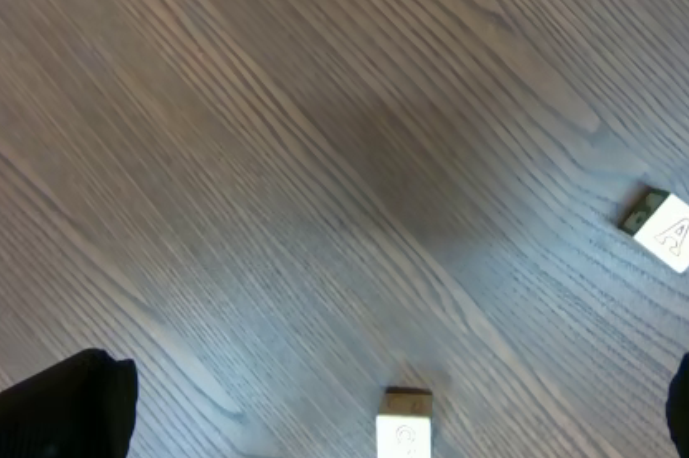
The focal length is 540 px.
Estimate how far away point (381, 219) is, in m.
0.325
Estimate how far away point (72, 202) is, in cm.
35.5
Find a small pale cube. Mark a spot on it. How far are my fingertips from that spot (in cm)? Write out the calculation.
Where the fingertips would meet: at (375, 384), depth: about 9.5 cm
Small pale cube: at (403, 420), depth: about 30.3 cm
Forward = object depth - fingertip depth = 30.3 - 9.5 = 20.8 cm
Right of the fingertips: about 1.4 cm
Down from the fingertips: about 9.4 cm
Straight-line distance = sqrt(forward^2 + right^2 + down^2) = sqrt(20.8^2 + 1.4^2 + 9.4^2) = 22.9 cm
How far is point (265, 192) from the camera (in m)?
0.334
